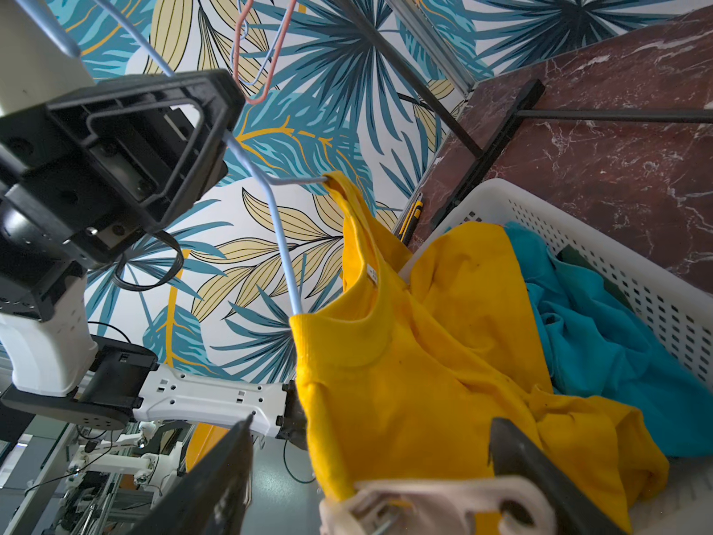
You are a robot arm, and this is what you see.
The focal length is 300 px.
Q1. Between the point at 541,91 and the point at 285,142, how much farther out is the latter (cm)? No need to be exact.
A1. around 15 cm

Q2. I want to know how far the point at 565,322 is from the camera. Give it in cm. No need to be exact.
A2. around 26 cm

Q3. how far away is the point at 707,468 from the camera in this shot
Give it in cm. No need to be exact.
A3. around 20 cm

Q4. What's the straight distance from the point at 305,321 over to the point at 607,419 (cm)? No need to be exact.
A4. around 21 cm

Q5. Report the depth value at the point at 607,419. Give it in cm. No need to be exact.
A5. around 19 cm

Q6. the depth at the point at 305,321 (cm)? No need to be exact.
A6. around 13 cm

